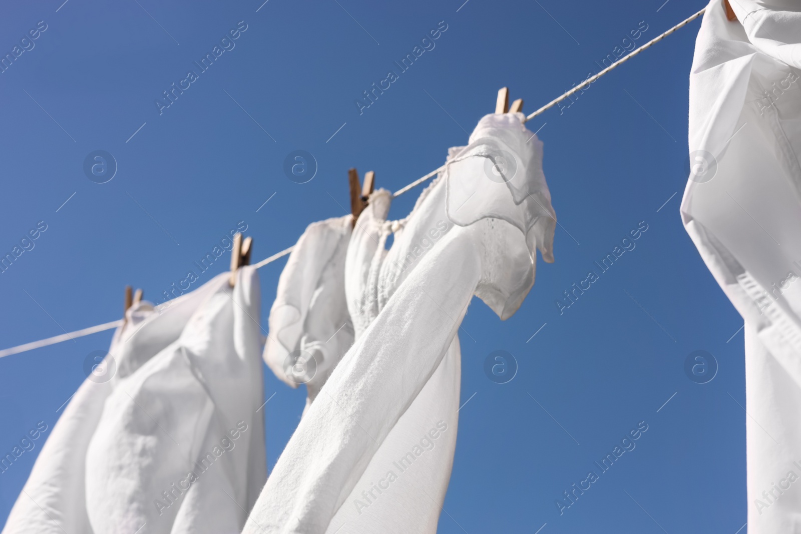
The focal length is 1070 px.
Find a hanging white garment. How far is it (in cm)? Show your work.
Position in the image: (311, 308)
Endpoints: (304, 412), (328, 218)
Span in pixels = √((328 − 304)² + (412 − 218)²) = 195 px
Actual span ≈ 22.2 cm
Depth = focal length × actual span / span in pixels = 1070 × 22.2 / 195 = 121.8 cm
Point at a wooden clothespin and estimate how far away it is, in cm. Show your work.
Position in the image: (360, 191)
Endpoints: (354, 225), (368, 170)
Span in pixels = √((368 − 354)² + (225 − 170)²) = 57 px
Actual span ≈ 6.8 cm
Depth = focal length × actual span / span in pixels = 1070 × 6.8 / 57 = 127.6 cm
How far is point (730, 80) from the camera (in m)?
0.873
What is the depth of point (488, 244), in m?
1.054
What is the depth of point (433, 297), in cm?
98.5
